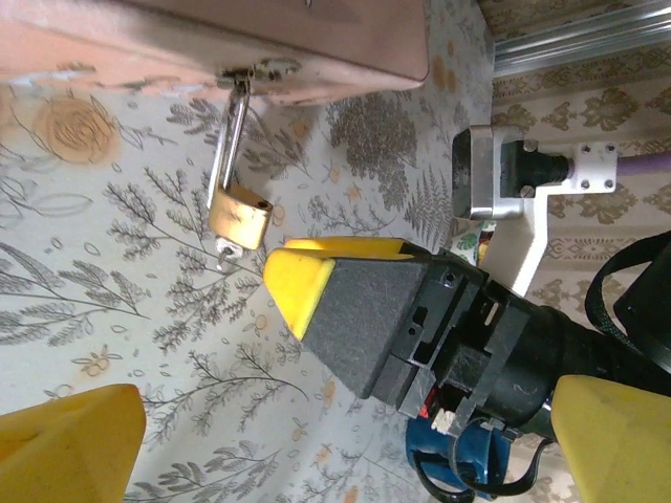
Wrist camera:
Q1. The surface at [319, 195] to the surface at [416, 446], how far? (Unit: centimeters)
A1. Approx. 27.5 centimeters

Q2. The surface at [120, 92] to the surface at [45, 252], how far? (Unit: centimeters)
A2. Approx. 7.5 centimeters

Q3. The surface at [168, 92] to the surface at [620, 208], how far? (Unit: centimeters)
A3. Approx. 61.9 centimeters

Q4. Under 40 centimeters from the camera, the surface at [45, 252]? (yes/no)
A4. Yes

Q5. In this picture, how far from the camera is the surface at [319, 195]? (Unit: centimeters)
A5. Approx. 29.4 centimeters

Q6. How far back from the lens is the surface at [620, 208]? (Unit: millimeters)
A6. Approx. 578 millimeters

